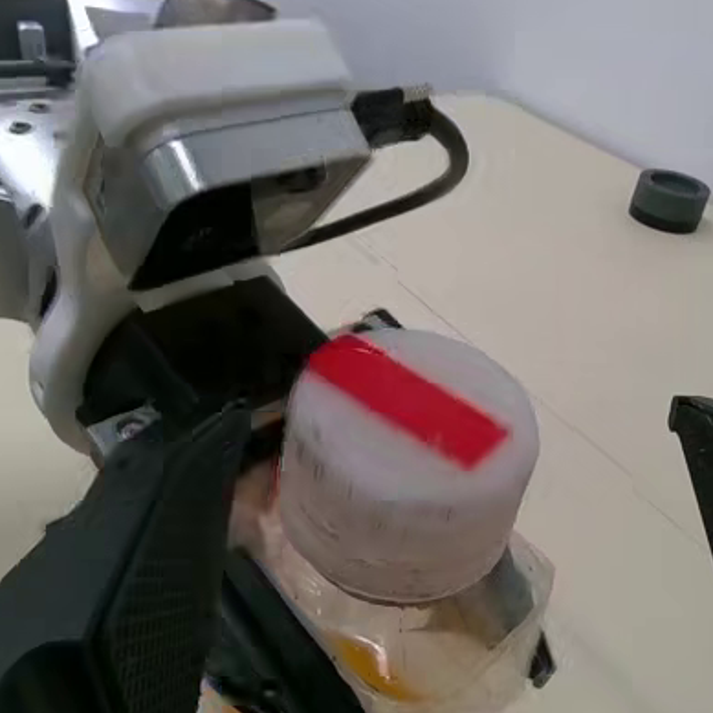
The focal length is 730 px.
measured depth of the cap at (411,440) (millimeters): 99
camera range to the bottle (millimeters): 99
the cap at (411,440) width (real) (millimeters): 35
